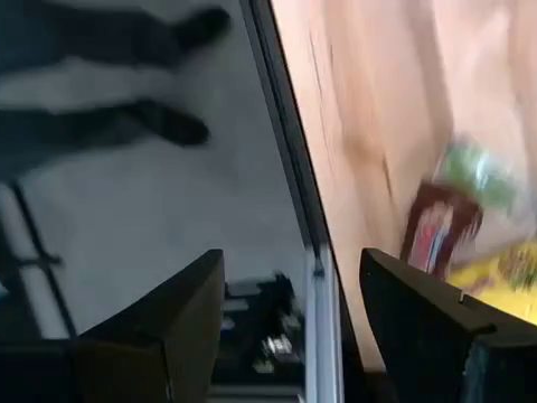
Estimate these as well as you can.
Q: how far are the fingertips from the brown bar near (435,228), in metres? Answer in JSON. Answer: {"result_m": 0.171}
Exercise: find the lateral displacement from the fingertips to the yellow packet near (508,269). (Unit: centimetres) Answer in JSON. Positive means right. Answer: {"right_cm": 14.4}
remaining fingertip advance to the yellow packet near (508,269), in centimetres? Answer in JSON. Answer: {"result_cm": 10.2}
